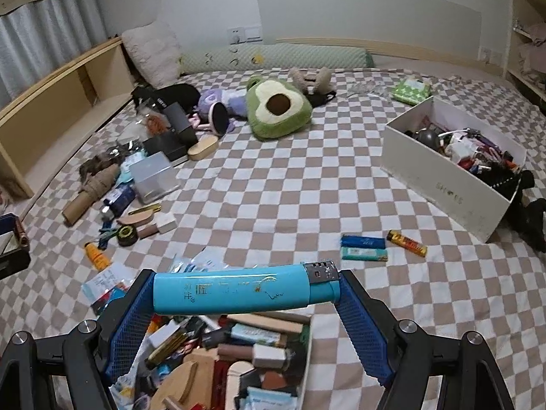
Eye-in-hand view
**Standing equally far from each, which of the light blue lighter or the avocado plush toy would call for the longer focal length to fill the shot?**
the light blue lighter

**If a gripper carried one of them right in front of its camera, which would leave less of the scene visible, the light blue lighter or the avocado plush toy?**
the avocado plush toy

**To focus on the light blue lighter instead of the avocado plush toy, should a photographer set the lens farther or nearer?**
nearer

**If this image were a map with north pointing down, which of the light blue lighter or the avocado plush toy would lie further north?**
the light blue lighter

**Sweeping upward from the bottom border of the picture, would the avocado plush toy be reached after the light blue lighter?**
yes

